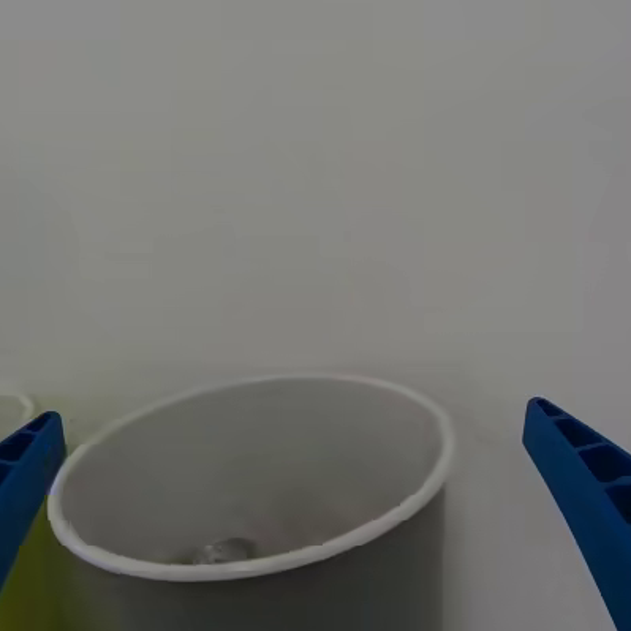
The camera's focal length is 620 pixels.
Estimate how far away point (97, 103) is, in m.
0.412
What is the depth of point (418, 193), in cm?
38.8
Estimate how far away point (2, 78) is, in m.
0.419
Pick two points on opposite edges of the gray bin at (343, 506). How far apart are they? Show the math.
True span ≈ 15.8 cm
Opposite edges: (79, 562), (440, 562)
Apparent span = 440 - 79 = 361 px
